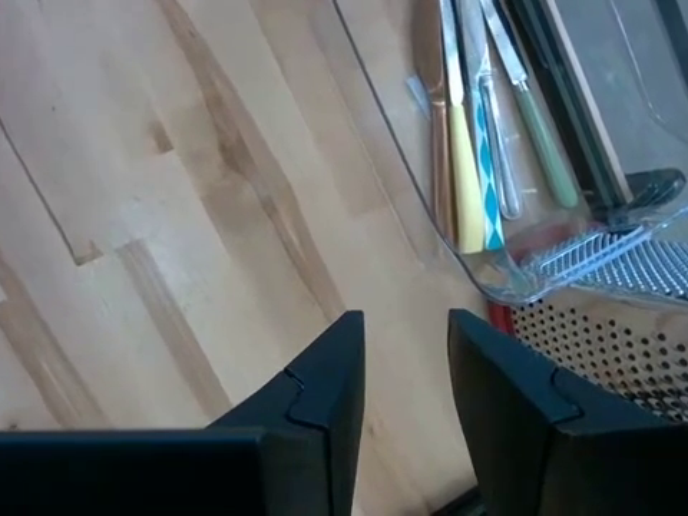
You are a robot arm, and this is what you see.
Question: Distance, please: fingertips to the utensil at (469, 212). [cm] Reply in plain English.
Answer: I estimate 24.2 centimetres.

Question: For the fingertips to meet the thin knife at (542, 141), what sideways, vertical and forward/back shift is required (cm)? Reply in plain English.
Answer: 12.3 centimetres right, 1.2 centimetres up and 27.6 centimetres forward in the hand's frame.

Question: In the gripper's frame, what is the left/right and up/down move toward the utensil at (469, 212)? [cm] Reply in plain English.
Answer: The in-plane displacement from the gripper axis to the utensil at (469, 212) amounts to 6.1 centimetres right and 3.4 centimetres down.

